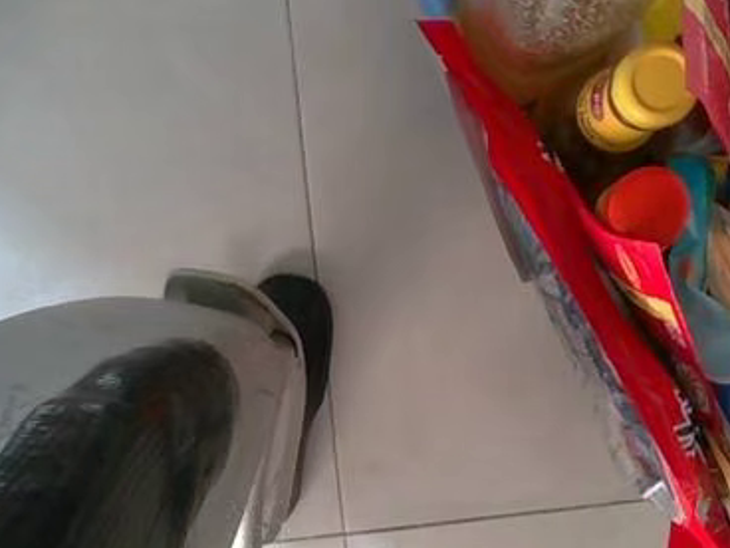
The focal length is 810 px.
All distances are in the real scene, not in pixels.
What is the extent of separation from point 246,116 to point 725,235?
1.301ft

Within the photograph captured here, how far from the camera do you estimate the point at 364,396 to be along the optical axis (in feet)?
2.161

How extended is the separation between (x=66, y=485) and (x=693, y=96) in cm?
29.6

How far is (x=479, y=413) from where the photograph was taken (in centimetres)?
65.9

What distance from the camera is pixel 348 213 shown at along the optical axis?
2.101 feet

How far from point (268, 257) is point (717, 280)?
0.378m

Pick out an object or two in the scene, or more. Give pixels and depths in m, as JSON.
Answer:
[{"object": "red bag", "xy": [615, 263], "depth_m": 0.322}]

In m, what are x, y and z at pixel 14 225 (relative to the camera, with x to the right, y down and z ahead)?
(-0.272, -0.037, 0.643)

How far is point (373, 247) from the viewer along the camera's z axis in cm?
64.3

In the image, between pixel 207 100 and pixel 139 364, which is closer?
pixel 139 364

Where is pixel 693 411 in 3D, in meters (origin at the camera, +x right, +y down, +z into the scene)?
(0.141, 0.059, 0.330)

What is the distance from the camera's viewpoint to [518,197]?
1.128 ft

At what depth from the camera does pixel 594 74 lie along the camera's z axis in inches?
14.02

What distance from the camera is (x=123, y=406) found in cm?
7.6

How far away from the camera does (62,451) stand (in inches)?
2.68

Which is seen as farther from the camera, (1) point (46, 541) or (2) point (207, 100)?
(2) point (207, 100)

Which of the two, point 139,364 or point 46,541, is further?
point 139,364

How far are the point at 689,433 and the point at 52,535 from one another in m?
0.313
